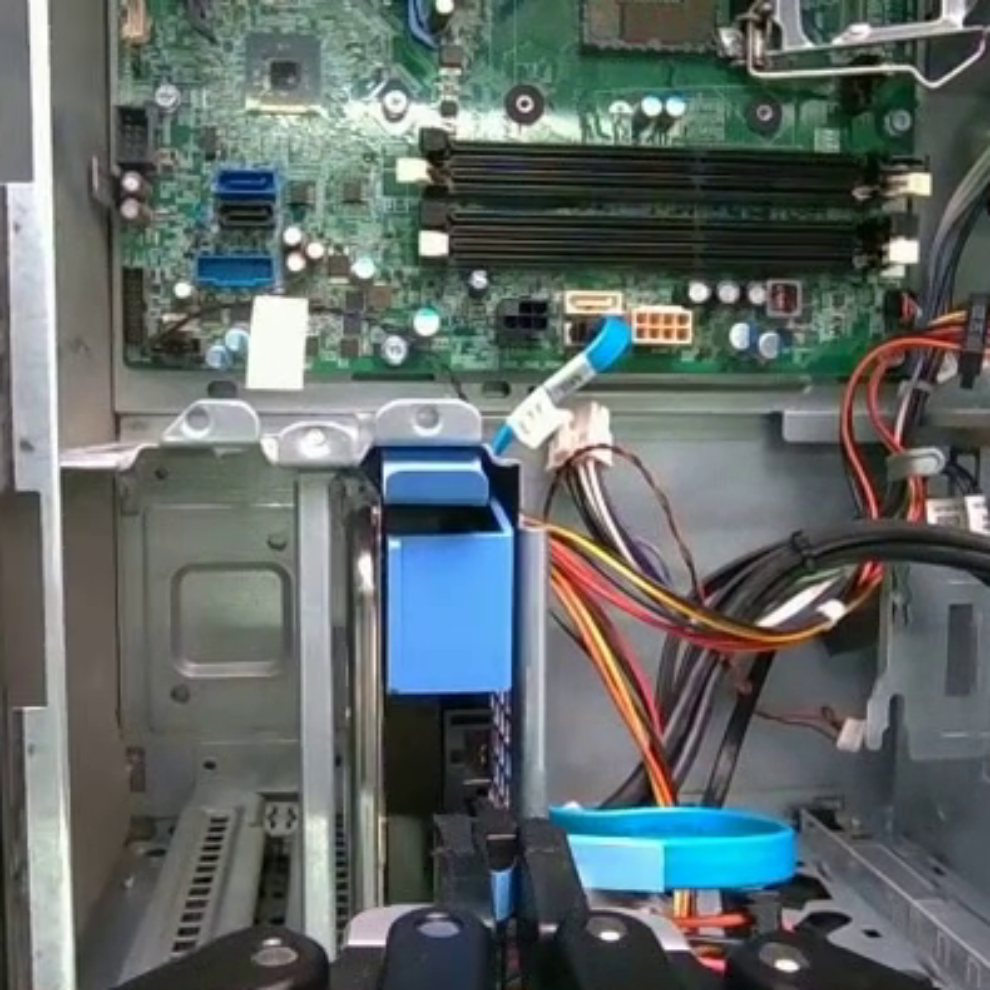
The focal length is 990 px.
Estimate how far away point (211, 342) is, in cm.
29.1
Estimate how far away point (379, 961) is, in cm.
11.0
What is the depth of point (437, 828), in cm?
16.1
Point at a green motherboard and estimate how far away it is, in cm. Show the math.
Pixel: (427, 101)
Edge pixels: (116, 121), (911, 121)
Span in pixels = 911 - 116 = 795 px
Actual span ≈ 24.2 cm
Distance from the camera = focal length * actual span / span in pixels = 990 * 24.2 / 795 = 30.1 cm
